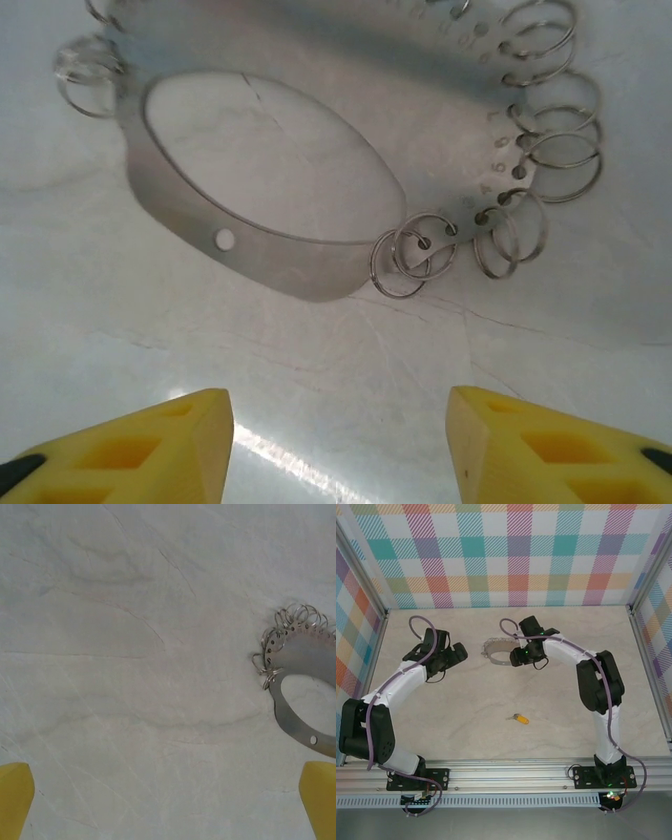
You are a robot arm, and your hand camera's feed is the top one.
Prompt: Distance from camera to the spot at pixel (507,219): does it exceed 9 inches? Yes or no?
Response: No

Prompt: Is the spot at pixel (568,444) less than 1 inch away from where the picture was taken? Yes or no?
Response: No

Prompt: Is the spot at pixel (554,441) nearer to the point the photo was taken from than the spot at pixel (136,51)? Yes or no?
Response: Yes

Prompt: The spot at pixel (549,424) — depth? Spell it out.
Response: Three inches

